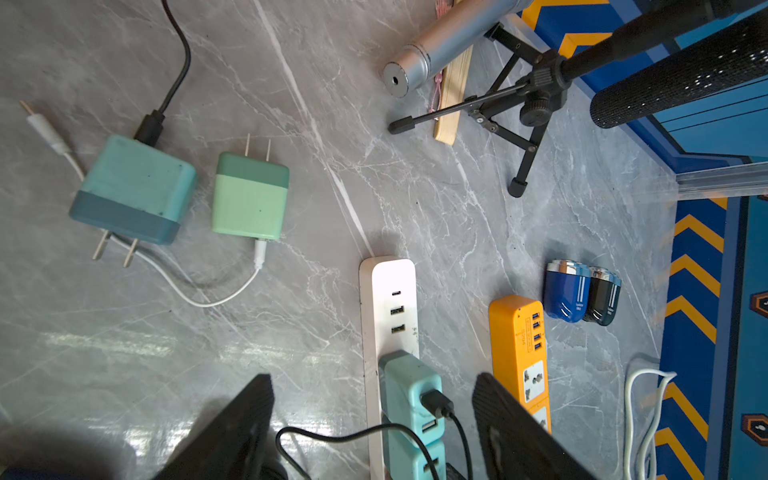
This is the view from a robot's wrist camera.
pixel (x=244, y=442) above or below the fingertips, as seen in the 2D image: below
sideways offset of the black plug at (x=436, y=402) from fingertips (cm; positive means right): 3.6
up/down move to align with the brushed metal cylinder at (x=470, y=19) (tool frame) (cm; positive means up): 13.9
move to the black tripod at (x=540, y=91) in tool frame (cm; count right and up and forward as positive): 12.4, 8.8, 16.5
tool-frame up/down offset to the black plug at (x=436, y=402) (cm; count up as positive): -6.8
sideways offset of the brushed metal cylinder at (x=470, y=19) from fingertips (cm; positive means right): 8.1
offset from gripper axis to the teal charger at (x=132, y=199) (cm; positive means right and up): -12.7, 4.1
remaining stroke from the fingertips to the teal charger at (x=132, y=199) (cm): 7.1
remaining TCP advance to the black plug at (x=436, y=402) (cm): 3.9
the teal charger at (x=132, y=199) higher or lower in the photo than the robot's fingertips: higher
